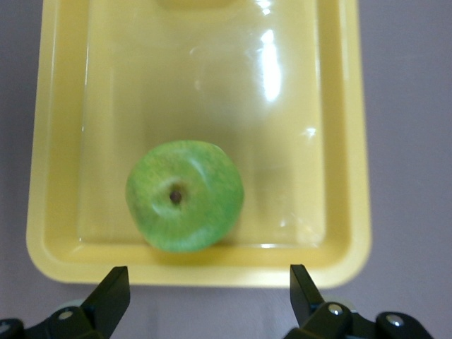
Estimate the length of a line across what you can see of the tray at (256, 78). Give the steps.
Actual size ≈ 25.7 cm
Edges: (33, 143), (365, 143)
Size in pixels = 365 − 33 = 332 px
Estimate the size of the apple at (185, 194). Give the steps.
Actual size ≈ 7.3 cm
Edges: (132, 216), (238, 173)
Size in pixels = √((238 − 132)² + (216 − 173)²) = 114 px
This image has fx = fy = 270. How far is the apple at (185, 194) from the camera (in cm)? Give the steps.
Depth = focal length × actual size / size in pixels = 270 × 7.3 / 114 = 17.3 cm
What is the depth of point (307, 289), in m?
0.120
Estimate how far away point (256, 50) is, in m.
0.247
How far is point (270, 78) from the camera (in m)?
0.244
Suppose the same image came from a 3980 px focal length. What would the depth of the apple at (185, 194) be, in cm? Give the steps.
Depth = focal length × actual size / size in pixels = 3980 × 7.3 / 114 = 254.9 cm
